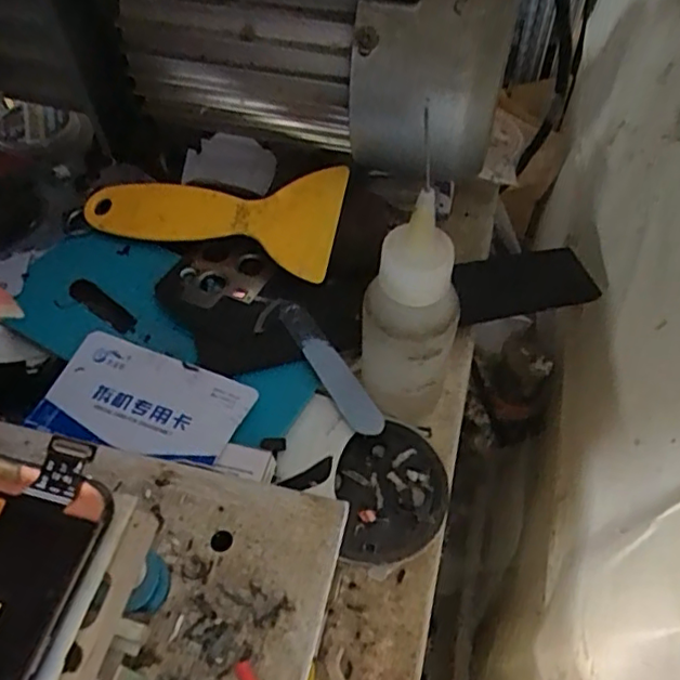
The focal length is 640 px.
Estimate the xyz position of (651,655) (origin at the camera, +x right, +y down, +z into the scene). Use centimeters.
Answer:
(9.0, 9.1, 18.5)

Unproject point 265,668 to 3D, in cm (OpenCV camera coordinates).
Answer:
(-1.8, 7.8, 15.2)

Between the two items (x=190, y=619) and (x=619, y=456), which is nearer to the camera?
(x=190, y=619)

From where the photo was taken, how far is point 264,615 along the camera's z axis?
159 millimetres

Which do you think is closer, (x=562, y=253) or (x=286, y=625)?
(x=286, y=625)

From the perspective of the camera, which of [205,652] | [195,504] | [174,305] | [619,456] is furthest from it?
[174,305]

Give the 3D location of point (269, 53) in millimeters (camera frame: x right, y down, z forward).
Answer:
(-30, -121, 269)

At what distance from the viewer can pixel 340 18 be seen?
25.0cm

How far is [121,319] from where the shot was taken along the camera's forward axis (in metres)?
0.29

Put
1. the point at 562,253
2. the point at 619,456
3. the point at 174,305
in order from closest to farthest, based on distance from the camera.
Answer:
the point at 619,456, the point at 174,305, the point at 562,253

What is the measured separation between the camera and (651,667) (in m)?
0.19

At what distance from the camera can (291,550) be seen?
169 millimetres

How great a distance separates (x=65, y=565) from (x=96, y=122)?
253mm

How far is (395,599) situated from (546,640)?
73 mm

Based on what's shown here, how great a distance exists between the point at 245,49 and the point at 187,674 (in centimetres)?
23.3

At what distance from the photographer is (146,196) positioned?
318 mm

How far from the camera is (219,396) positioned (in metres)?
0.26

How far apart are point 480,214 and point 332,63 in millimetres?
123

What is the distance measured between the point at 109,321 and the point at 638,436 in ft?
0.74

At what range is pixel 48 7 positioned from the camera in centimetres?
26.8

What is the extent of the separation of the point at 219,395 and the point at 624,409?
0.532 feet

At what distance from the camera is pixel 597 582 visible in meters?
0.23

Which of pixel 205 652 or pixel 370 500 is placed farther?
pixel 370 500
